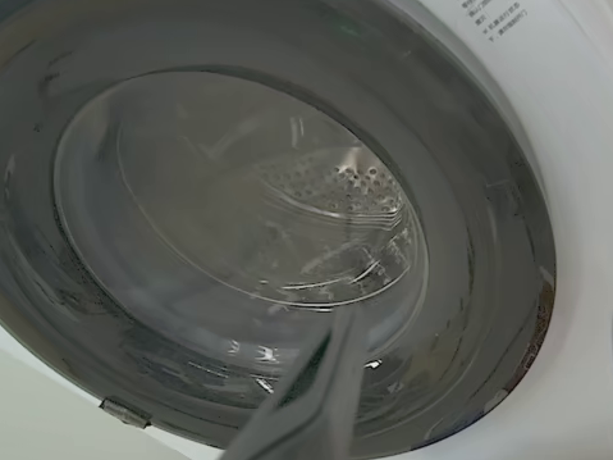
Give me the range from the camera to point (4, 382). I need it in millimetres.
Approximately 1405 mm.
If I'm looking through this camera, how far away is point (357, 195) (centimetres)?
Approximately 54.9 cm.
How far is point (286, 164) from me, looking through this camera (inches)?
Approximately 21.6 in.
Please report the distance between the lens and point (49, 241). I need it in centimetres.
Approximately 59.8 cm.
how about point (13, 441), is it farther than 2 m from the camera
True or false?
False.
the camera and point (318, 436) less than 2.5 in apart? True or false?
False.
